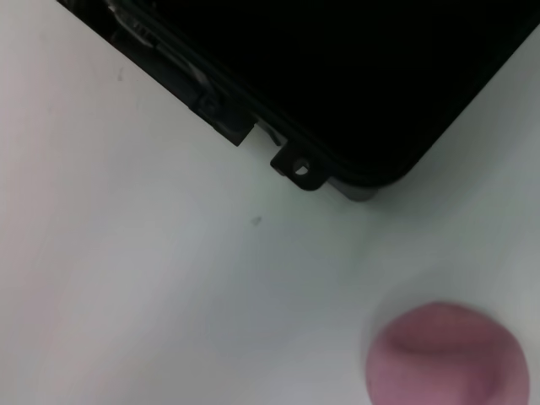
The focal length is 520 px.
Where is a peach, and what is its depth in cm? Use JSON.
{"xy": [447, 354], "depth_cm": 23.5}
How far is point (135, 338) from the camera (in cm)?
29.0
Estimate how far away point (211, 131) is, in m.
0.292
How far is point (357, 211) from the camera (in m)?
0.277
